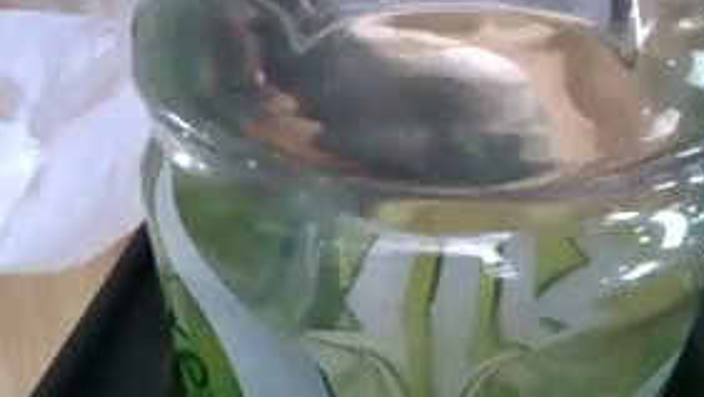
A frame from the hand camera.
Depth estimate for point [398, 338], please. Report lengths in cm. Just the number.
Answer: 7.8
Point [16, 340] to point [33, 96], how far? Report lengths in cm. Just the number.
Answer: 10.4
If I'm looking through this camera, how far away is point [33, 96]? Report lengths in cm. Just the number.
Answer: 34.3
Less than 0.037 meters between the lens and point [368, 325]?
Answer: no
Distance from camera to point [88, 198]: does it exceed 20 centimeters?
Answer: yes
